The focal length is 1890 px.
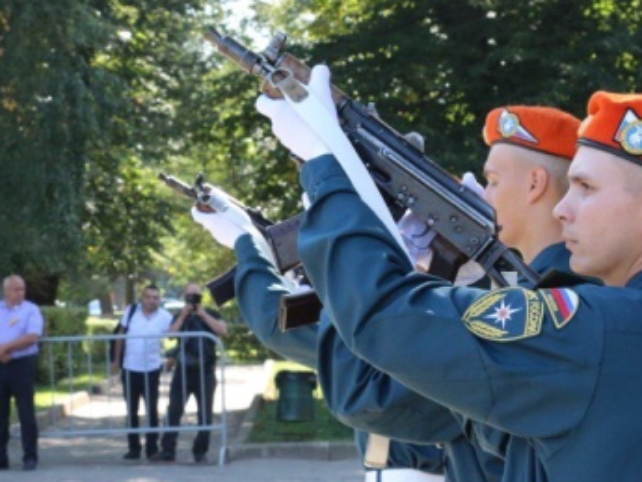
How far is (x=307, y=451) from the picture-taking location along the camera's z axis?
2062 cm

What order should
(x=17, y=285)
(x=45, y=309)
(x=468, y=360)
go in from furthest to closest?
(x=45, y=309)
(x=17, y=285)
(x=468, y=360)

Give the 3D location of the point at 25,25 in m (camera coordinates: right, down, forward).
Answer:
(-3.59, -2.62, 23.19)

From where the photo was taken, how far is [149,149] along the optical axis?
33039 millimetres

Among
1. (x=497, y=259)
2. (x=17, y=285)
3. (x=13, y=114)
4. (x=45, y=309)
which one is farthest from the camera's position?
(x=45, y=309)

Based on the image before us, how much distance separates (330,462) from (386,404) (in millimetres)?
16483

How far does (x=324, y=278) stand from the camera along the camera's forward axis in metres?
3.12

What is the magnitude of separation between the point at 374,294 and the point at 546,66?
22.8m

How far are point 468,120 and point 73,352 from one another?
661 cm

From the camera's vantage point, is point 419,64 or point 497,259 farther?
point 419,64

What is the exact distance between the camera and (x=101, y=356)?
23.0 m

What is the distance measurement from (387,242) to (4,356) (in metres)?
16.7

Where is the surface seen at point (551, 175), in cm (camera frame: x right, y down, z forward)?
(54, -15, 445)

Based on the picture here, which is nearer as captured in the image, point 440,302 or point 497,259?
point 440,302

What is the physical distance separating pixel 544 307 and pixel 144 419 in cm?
1806

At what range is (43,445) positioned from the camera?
2218cm

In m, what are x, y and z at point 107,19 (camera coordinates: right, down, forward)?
(-3.37, -3.49, 30.08)

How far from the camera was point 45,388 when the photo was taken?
1100 inches

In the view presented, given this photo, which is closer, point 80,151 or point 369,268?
point 369,268

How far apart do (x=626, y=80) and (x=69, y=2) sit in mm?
7531

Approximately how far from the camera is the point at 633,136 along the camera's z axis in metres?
3.25

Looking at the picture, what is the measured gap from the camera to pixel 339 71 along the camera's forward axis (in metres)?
26.2

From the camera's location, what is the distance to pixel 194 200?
5.21m
